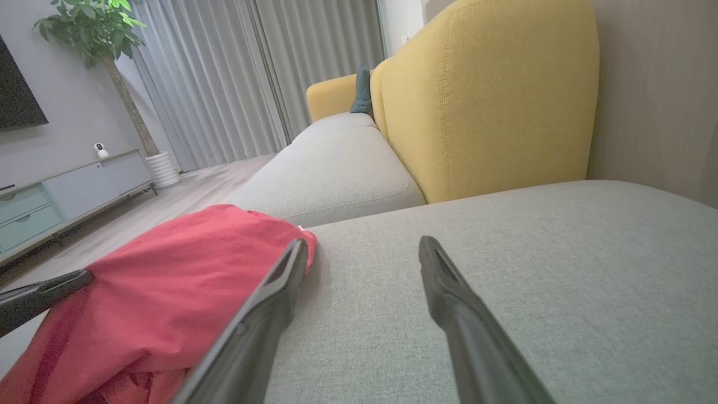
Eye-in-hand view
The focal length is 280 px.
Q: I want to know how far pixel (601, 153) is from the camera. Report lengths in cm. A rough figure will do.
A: 51 cm
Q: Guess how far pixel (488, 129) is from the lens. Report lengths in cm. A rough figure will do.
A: 49 cm
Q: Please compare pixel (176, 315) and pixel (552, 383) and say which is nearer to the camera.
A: pixel (552, 383)
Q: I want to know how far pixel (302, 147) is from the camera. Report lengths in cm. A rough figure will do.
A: 124 cm
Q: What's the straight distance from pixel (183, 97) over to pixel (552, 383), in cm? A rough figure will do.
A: 438 cm
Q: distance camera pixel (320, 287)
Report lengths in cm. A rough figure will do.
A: 29 cm
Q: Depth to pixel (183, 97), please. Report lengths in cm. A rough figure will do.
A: 344 cm
